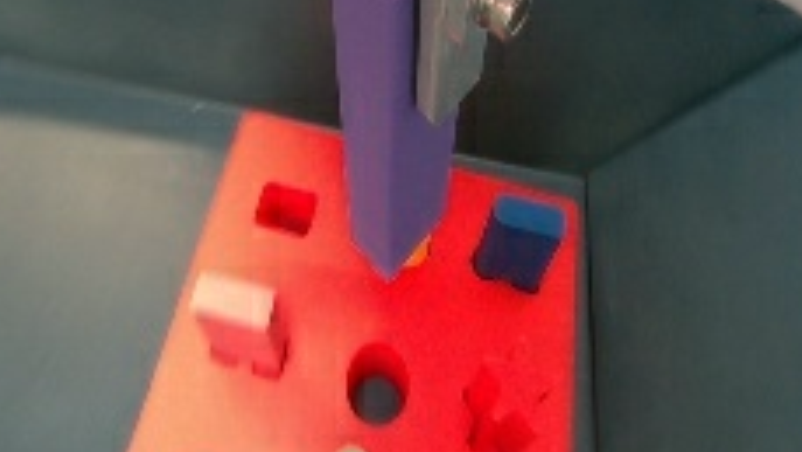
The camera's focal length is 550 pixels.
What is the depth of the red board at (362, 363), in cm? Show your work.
Physical size ≈ 23.4 cm
Edges: (162, 358), (572, 370)
Size in pixels = √((572 - 162)² + (370 - 358)²) = 410 px
Depth = focal length · physical size / size in pixels = 550 · 23.4 / 410 = 31.4 cm
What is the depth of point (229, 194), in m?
0.353
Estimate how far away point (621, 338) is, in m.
0.354
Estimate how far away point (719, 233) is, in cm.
33.1
